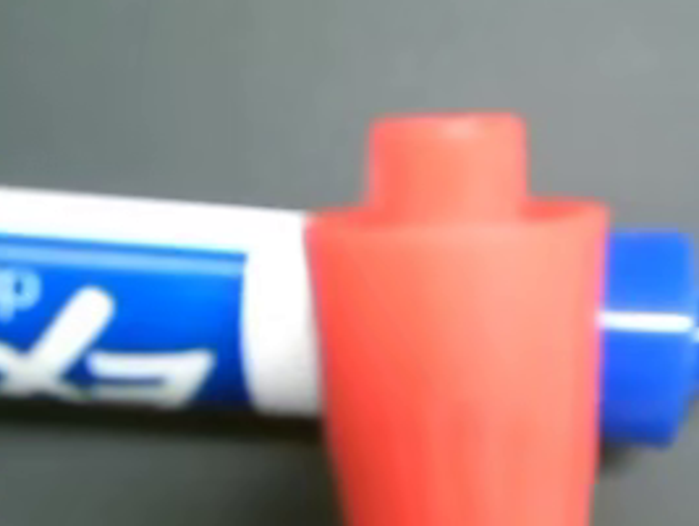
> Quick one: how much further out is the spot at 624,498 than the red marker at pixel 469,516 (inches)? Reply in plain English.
The additional distance from the camera to the spot at 624,498, beyond the red marker at pixel 469,516, is 1.3 in.
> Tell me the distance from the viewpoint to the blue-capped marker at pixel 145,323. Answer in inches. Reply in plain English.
The z-distance from the camera to the blue-capped marker at pixel 145,323 is 2.8 in.
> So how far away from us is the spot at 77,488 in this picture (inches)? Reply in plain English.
By my estimate, the spot at 77,488 is 3.5 in from the camera.
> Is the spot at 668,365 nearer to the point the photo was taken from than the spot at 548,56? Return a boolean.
True
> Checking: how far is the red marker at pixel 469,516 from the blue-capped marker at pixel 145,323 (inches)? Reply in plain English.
The estimated distance from the blue-capped marker at pixel 145,323 to the red marker at pixel 469,516 is 1.3 in.
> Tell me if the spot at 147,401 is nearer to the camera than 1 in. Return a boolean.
False
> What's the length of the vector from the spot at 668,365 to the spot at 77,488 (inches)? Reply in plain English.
The spot at 668,365 and the spot at 77,488 are 2.2 in apart.
